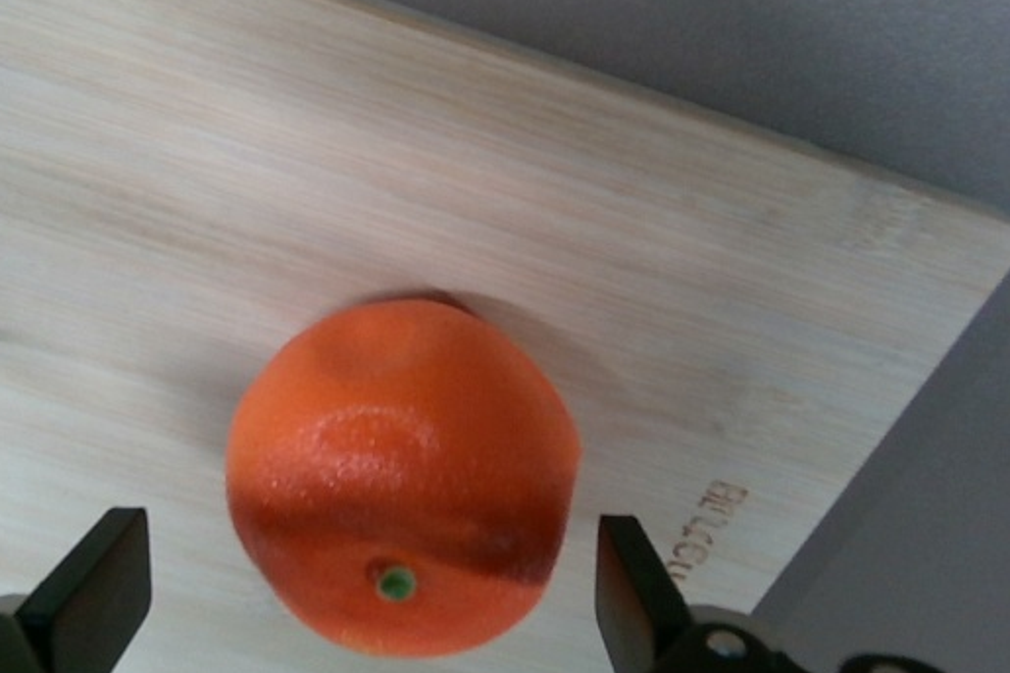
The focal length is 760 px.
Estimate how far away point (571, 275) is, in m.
0.174
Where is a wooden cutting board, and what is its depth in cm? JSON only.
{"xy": [138, 152], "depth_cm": 17.0}
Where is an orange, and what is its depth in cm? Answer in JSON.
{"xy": [404, 450], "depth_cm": 13.8}
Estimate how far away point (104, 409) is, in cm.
20.4
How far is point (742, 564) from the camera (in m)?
0.208
